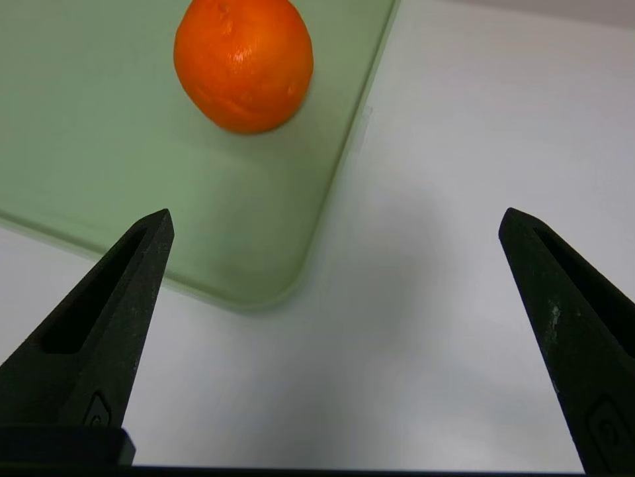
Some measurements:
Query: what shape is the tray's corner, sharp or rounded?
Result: rounded
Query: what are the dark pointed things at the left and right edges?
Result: the gripper's fingers
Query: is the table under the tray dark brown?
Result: no, the surface under the tray is white.
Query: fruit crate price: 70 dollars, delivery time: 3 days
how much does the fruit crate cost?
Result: 70 dollars
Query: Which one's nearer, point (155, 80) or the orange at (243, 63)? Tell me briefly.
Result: the orange at (243, 63)
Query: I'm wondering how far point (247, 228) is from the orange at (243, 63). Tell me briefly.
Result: About 9.2cm, straight-line.
